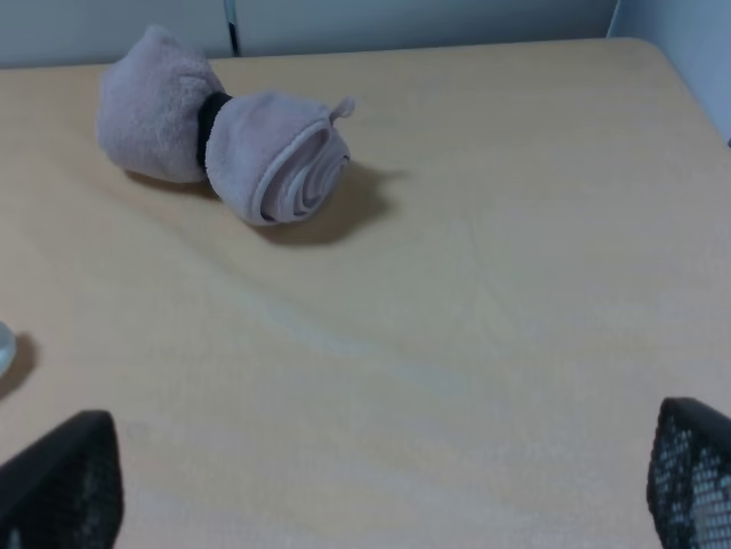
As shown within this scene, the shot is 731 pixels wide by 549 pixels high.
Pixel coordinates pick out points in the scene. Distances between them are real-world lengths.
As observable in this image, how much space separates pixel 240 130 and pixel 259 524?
249 millimetres

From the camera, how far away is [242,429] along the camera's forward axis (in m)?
0.406

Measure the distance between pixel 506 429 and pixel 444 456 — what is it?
4.2 centimetres

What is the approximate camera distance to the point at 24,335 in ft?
1.451

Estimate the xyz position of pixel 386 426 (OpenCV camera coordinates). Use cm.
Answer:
(1.1, 8.9, 41.1)

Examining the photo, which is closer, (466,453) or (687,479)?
(687,479)

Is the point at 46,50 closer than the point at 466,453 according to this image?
No

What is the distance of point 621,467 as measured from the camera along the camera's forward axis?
40.1 centimetres

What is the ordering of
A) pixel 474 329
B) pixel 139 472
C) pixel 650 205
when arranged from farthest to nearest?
pixel 650 205 > pixel 474 329 > pixel 139 472

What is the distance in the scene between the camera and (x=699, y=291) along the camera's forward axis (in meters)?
0.487

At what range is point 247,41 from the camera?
65.0 cm

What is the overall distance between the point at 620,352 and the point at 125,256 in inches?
13.36

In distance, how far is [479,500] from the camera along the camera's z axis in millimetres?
385

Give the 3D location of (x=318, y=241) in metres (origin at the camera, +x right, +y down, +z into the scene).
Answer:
(-0.036, -0.024, 0.503)

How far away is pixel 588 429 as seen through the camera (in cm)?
41.5

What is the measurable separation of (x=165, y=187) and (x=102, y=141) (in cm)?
5.4

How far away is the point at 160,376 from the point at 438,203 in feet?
0.788

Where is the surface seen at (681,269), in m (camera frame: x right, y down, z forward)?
(0.223, -0.004, 0.499)

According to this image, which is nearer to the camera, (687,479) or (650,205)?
(687,479)

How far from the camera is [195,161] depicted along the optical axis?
1.638ft

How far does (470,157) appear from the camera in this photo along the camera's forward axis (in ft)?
1.865

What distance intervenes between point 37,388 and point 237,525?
0.495ft

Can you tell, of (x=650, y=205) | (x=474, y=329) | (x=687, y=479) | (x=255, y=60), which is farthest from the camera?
(x=255, y=60)
